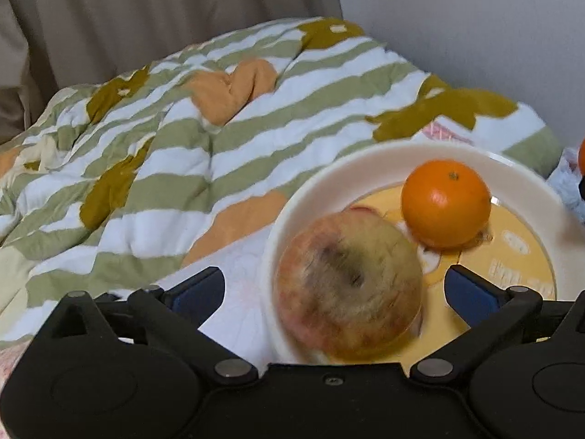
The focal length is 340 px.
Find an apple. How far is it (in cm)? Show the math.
Position in the image: (348, 285)
Opposite edges: (296, 339), (401, 231)
Span in pixels = √((401 - 296)² + (339 - 231)²) = 151 px
Real span ≈ 7.0 cm
Distance from the camera = focal length · real span / span in pixels = 340 · 7.0 / 151 = 15.8 cm
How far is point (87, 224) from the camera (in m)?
0.499
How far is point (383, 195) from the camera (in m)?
0.244
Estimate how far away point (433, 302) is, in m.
0.191
